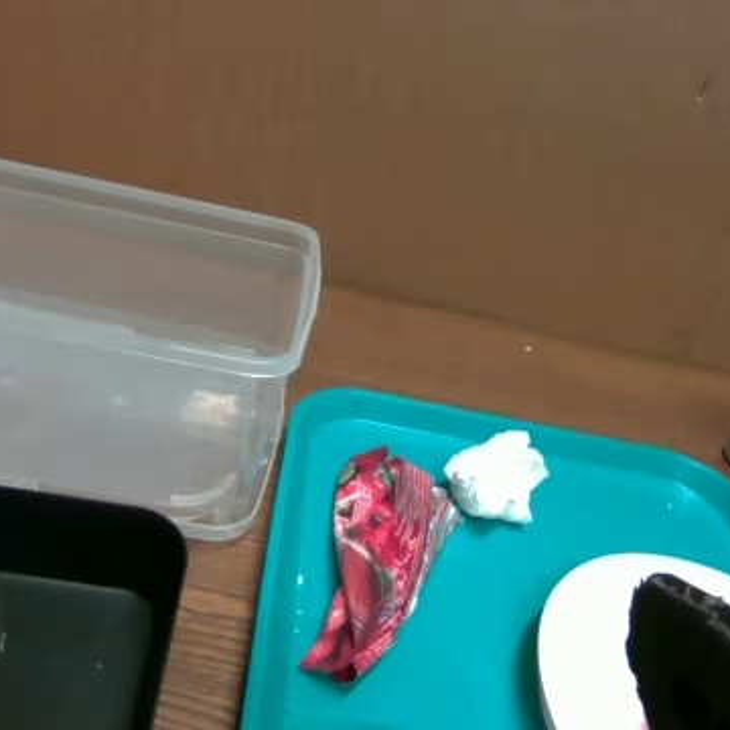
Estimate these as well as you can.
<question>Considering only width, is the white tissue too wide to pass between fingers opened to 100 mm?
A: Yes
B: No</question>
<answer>B</answer>
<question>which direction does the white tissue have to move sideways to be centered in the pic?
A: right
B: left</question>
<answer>B</answer>
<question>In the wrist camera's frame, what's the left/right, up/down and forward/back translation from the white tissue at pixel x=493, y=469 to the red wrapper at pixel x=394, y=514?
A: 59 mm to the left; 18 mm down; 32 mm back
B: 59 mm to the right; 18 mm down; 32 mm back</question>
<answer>A</answer>
